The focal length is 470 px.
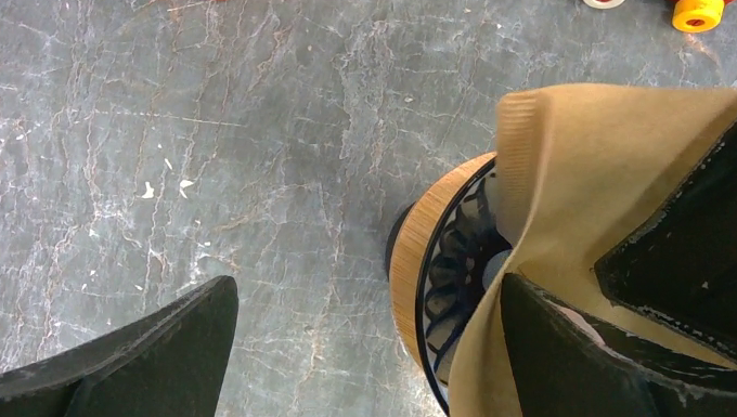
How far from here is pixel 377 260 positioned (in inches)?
12.30

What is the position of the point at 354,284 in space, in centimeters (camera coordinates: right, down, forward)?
(-0.9, 5.1, 31.1)

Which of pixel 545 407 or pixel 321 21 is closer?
pixel 545 407

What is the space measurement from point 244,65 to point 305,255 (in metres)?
0.133

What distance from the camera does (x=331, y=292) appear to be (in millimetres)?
311

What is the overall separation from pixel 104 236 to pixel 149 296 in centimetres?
4.9

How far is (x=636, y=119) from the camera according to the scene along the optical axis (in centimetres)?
11.1

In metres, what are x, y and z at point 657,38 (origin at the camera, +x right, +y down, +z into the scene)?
(0.199, -0.117, 0.324)

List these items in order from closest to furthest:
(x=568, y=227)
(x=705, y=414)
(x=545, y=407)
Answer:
(x=705, y=414), (x=545, y=407), (x=568, y=227)

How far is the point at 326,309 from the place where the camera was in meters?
0.310

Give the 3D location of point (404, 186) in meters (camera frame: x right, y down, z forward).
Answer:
(0.024, -0.014, 0.315)

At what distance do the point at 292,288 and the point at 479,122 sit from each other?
0.551ft

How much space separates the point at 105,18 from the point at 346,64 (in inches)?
6.40

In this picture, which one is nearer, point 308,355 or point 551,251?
point 551,251

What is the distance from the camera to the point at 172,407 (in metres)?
0.099

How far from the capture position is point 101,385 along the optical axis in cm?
7.4

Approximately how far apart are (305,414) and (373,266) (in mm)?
108

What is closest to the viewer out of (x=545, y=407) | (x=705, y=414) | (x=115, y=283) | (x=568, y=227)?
(x=705, y=414)

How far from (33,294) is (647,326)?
349 mm

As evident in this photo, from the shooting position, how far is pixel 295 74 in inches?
12.48

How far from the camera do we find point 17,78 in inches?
12.32

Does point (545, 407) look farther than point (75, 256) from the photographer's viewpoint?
No

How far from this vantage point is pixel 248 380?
30.7 cm
